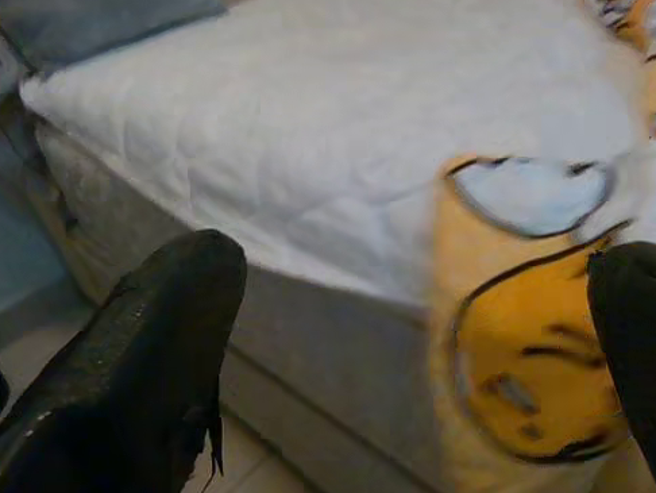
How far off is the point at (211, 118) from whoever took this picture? 70.0 centimeters
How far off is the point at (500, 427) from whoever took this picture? 34.5 centimeters
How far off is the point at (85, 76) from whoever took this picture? 93.2 centimeters
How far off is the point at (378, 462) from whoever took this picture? 64.6 centimeters
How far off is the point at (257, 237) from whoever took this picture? 58.4 centimeters
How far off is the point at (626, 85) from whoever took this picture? 54.1 centimeters
